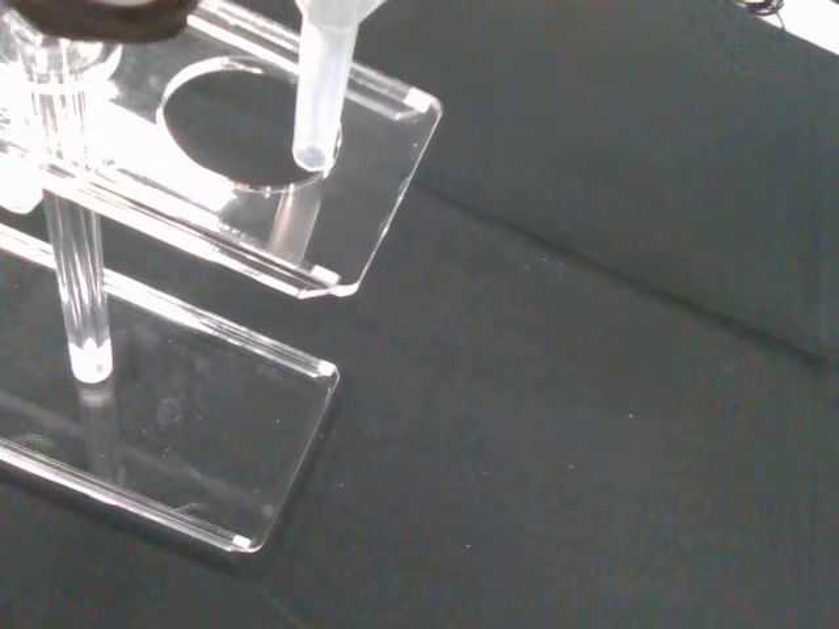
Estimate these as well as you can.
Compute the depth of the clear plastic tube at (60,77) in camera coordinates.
20.3 cm
